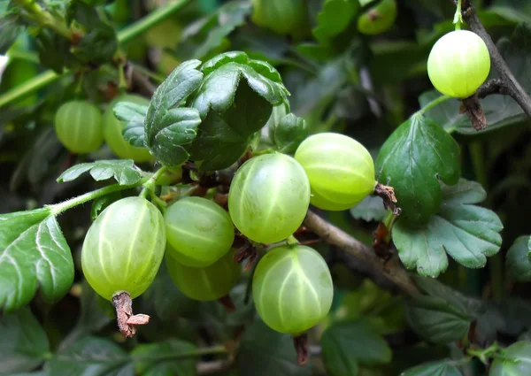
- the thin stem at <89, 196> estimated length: 2.1 centimetres
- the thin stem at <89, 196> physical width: 0.2 centimetres
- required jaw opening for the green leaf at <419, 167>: 2.5 centimetres
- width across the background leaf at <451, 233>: 2.4 centimetres
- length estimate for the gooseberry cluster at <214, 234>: 6.4 centimetres
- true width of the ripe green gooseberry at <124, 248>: 1.6 centimetres
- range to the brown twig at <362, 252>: 18.5 centimetres
